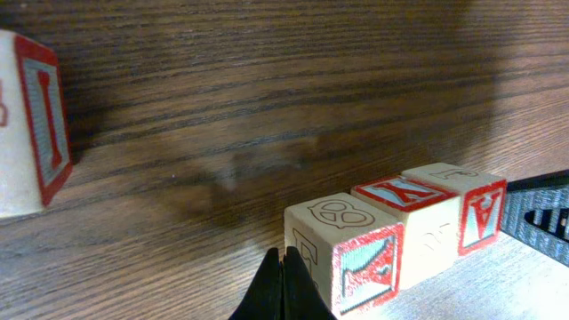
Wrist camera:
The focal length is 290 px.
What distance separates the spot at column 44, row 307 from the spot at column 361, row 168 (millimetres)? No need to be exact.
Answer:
119 millimeters
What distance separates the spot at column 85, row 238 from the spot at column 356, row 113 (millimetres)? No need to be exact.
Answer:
104 millimeters
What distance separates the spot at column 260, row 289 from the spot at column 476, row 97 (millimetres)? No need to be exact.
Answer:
155 millimeters
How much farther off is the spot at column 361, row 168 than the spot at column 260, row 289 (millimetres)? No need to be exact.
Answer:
60 millimeters
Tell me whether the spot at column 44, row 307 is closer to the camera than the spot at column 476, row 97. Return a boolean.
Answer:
true
